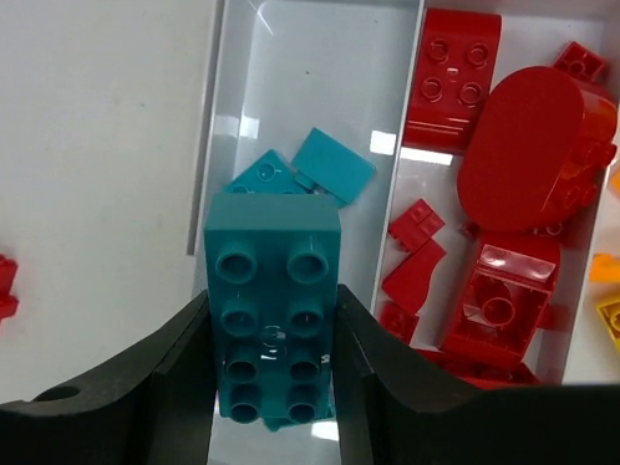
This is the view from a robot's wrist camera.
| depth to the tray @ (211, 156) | 8 in |
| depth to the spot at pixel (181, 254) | 10 in |
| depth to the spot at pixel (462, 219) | 9 in |
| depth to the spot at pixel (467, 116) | 8 in |
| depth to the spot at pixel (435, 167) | 9 in |
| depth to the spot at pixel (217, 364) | 5 in |
